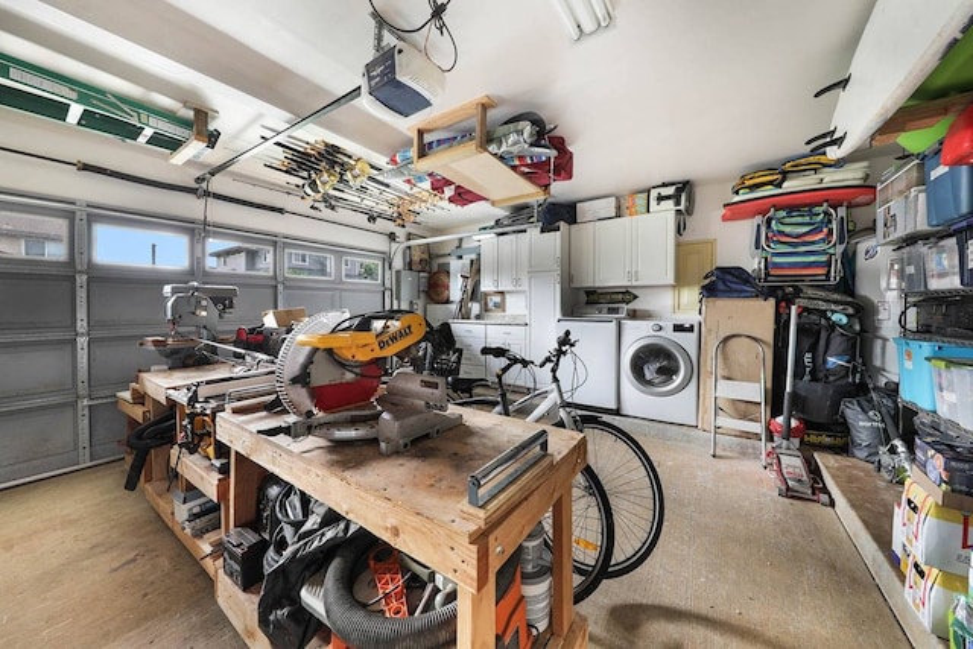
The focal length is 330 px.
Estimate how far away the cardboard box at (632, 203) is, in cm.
386.7
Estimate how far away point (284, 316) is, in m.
2.766
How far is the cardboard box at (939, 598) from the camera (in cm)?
113.1
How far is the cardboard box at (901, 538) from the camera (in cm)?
141.1
